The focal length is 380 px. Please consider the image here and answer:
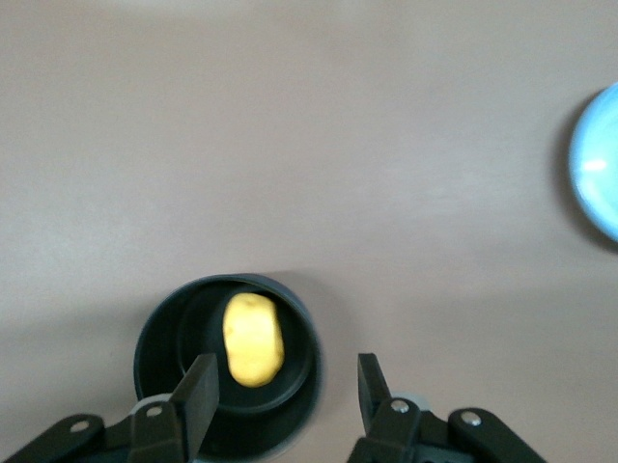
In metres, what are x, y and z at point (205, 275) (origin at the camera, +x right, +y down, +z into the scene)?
(-0.119, 0.048, 0.419)

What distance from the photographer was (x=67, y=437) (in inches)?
3.89

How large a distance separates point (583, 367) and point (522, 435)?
103 mm

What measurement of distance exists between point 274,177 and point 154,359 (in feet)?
0.73

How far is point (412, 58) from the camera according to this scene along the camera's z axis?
1.389 feet

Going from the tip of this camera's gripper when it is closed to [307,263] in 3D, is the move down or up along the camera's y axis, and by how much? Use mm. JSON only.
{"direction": "up", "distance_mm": 25}

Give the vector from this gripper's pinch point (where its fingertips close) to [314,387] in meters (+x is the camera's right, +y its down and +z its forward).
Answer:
(0.014, 0.086, 0.189)

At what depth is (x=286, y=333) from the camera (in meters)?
0.40

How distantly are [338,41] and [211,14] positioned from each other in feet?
0.49

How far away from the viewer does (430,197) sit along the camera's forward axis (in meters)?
0.42

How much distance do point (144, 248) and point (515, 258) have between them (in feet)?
1.37

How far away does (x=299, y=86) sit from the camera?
16.67 inches

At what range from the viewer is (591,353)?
1.364 ft

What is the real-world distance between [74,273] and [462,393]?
45.7 centimetres

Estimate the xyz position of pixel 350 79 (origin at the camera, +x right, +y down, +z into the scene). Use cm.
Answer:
(4.4, -17.5, 42.3)

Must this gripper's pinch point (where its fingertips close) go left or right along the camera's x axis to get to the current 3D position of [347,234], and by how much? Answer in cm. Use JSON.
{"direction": "right", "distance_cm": 5.1}

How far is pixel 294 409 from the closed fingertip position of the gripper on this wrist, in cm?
23.1

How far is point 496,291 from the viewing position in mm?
418

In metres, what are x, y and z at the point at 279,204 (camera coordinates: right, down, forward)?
(-0.036, -0.032, 0.421)

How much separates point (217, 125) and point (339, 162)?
0.473ft

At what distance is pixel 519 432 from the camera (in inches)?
16.32

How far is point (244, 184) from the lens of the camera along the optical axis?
421 mm
